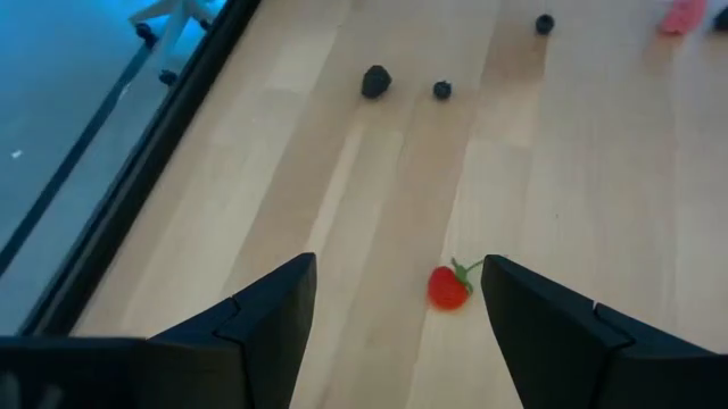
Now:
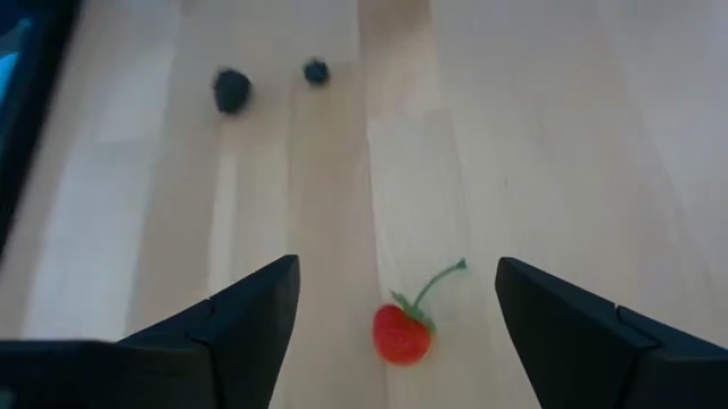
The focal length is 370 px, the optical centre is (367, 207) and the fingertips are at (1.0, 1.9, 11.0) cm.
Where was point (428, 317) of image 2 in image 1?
[470, 283]
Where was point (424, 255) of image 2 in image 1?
[482, 242]
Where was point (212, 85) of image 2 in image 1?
[363, 72]
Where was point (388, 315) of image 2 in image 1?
[443, 274]
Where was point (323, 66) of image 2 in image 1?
[449, 86]
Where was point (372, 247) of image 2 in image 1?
[445, 225]
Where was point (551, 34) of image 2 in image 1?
[633, 118]
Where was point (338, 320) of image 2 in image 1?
[404, 267]
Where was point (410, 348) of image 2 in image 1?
[450, 300]
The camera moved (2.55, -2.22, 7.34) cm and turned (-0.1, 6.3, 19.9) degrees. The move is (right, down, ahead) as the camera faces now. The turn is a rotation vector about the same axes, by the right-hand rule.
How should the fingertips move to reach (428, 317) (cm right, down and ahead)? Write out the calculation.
Match in image 1: (470, 283)
Lens distortion: small
Corrected for the turn = (470, 283) rotated by (0.1, -6.3, -19.9) degrees = (447, 249)
Disparity in y = 249 - 317 = -68 px
Pixels from centre = 249 - 207 = 42 px
Depth = (focal length · move down - pixels from centre · move ahead) / disparity = (370 · (-2.22) - 42 · 7.34) / (-68) = (-821.4 - 308.28) / (-68) = -1129.68 / (-68) = 16.6 cm
Right of the camera = (x - centre x) · depth / focal length = (428 - 367) · 16.6 / 370 = 2.7 cm
Down from the camera = (y - centre y) · depth / focal length = (317 - 207) · 16.6 / 370 = 4.9 cm
Offset = (right, down, depth) - fingertips = (2.7, 4.9, 16.6) - (1.0, 1.9, 11.0) = (1.7, 3.0, 5.6) cm
Between the fingers? no
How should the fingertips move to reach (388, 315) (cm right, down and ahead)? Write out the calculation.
Match in image 1: (443, 274)
Lens distortion: small
Corrected for the turn = (443, 274) rotated by (0.1, -6.3, -19.9) degrees = (420, 250)
Disparity in y = 250 - 315 = -65 px
Pixels from centre = 250 - 207 = 43 px
Depth = (focal length · move down - pixels from centre · move ahead) / disparity = (370 · (-2.22) - 43 · 7.34) / (-65) = (-821.4 - 315.62) / (-65) = -1137.02 / (-65) = 17.5 cm
Right of the camera = (x - centre x) · depth / focal length = (388 - 367) · 17.5 / 370 = 1.0 cm
Down from the camera = (y - centre y) · depth / focal length = (315 - 207) · 17.5 / 370 = 5.1 cm
Offset = (right, down, depth) - fingertips = (1.0, 5.1, 17.5) - (1.0, 1.9, 11.0) = (0.0, 3.2, 6.5) cm
Between the fingers? no
